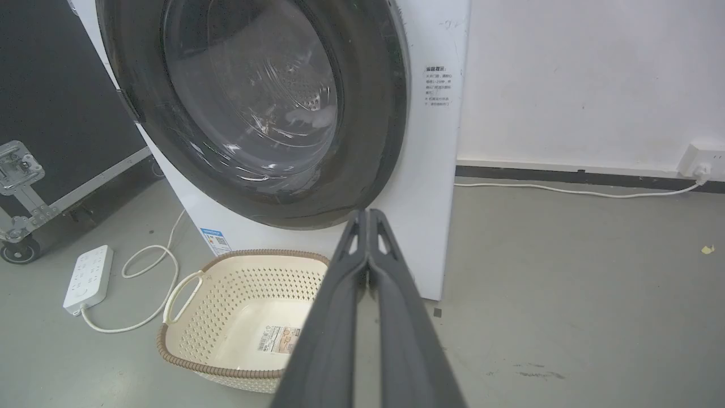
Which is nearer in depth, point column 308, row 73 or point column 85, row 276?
point column 308, row 73
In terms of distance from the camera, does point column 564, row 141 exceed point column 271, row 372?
Yes.
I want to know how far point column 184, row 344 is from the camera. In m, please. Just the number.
0.508
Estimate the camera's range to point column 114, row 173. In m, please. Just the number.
1.044
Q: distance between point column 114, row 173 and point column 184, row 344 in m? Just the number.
0.898
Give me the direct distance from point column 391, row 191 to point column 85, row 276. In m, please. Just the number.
0.946
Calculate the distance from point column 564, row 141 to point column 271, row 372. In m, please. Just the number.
0.961
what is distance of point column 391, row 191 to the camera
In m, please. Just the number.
0.452
